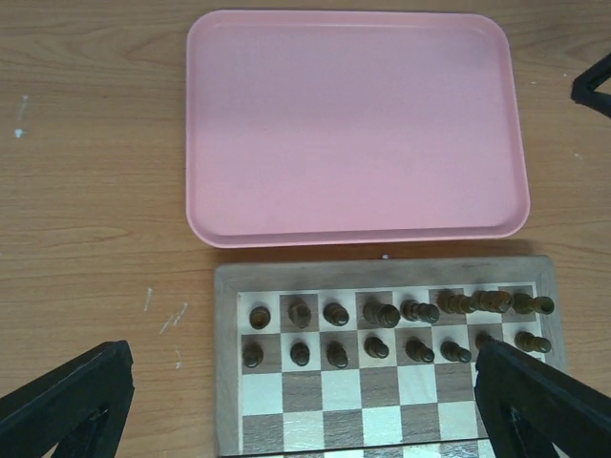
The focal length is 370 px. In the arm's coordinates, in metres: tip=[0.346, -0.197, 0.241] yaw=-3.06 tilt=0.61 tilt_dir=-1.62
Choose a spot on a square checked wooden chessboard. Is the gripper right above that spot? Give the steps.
Square checked wooden chessboard: pixel (317, 407)
Spot straight below the gripper: (280, 318)
Error right in the image ≈ 0.030 m
Error up in the image ≈ -0.068 m
Image right, in the arm's axes = (cos(yaw), sin(yaw)) = (cos(-3.06), sin(-3.06)) = (-0.997, -0.082)
Image up, in the arm's axes = (-sin(yaw), cos(yaw)) = (0.082, -0.997)
Move = error right × image right + error up × image up = 0.030 × (-0.997, -0.082) + (-0.068) × (0.082, -0.997) = (-0.035, 0.065) m
New position = tip + move = (0.346, -0.197) + (-0.035, 0.065) = (0.311, -0.132) m
Distance to move = √((-0.035)² + 0.065²) = 0.074 m
Lined up (within 0.02 m)? 0.074 ≥ 0.02, so no
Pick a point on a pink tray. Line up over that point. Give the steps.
Pink tray: pixel (342, 128)
Spot straight below the gripper: (280, 318)
Error right in the image ≈ 0.056 m
Error up in the image ≈ 0.171 m
Image right, in the arm's axes = (cos(yaw), sin(yaw)) = (cos(-3.06), sin(-3.06)) = (-0.997, -0.082)
Image up, in the arm's axes = (-sin(yaw), cos(yaw)) = (0.082, -0.997)
Move = error right × image right + error up × image up = 0.056 × (-0.997, -0.082) + 0.171 × (0.082, -0.997) = (-0.042, -0.175) m
New position = tip + move = (0.346, -0.197) + (-0.042, -0.175) = (0.304, -0.372) m
Distance to move = √((-0.042)² + (-0.175)²) = 0.180 m
Lined up to begin with (within 0.02 m)? 0.180 ≥ 0.02, so no
